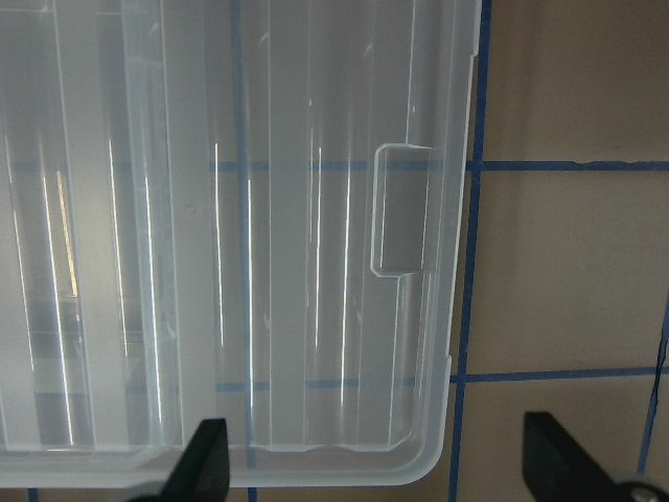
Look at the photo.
| the spot at pixel (584, 473) z distance from camera | 4.4 inches. |
| Euclidean the spot at pixel (501, 441)–the spot at pixel (602, 35) | 18.0 inches. |
| which nearer the spot at pixel (584, 325) or the spot at pixel (15, 272) | The spot at pixel (15, 272). |
| spatial distance the spot at pixel (584, 473) to the spot at pixel (584, 325) | 19.4 inches. |
| estimated depth of the spot at pixel (581, 94) | 19.3 inches. |
